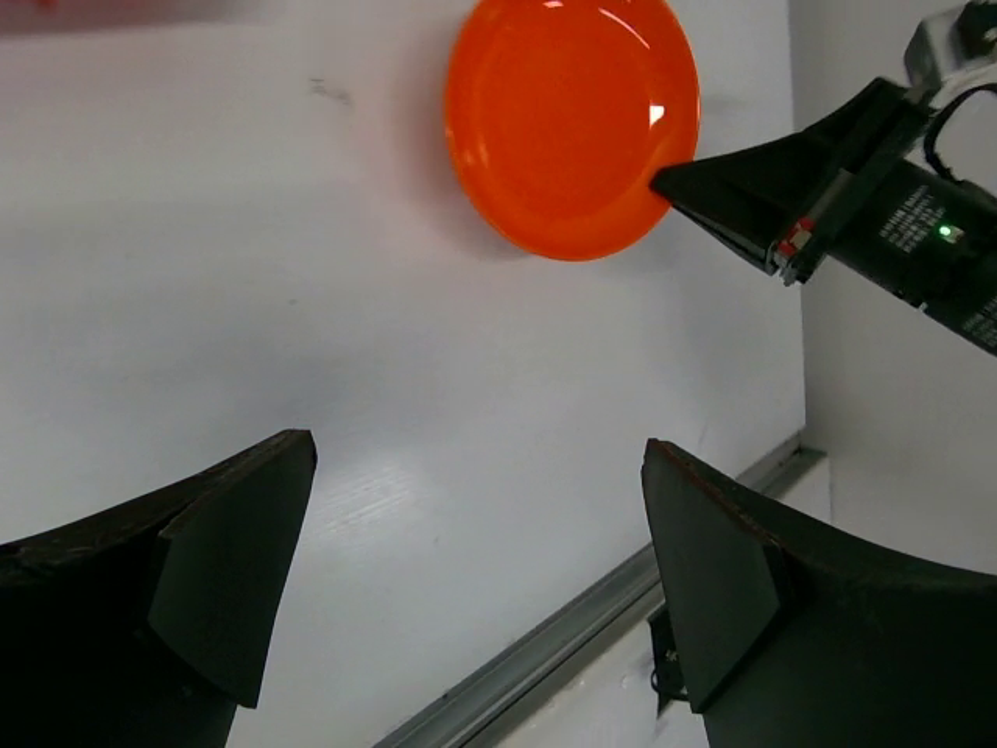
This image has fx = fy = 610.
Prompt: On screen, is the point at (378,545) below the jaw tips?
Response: yes

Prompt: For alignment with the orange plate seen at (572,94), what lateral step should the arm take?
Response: 1.8in right

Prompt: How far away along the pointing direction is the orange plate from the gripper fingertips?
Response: about 10.4in

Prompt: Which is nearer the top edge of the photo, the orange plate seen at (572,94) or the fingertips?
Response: the orange plate seen at (572,94)

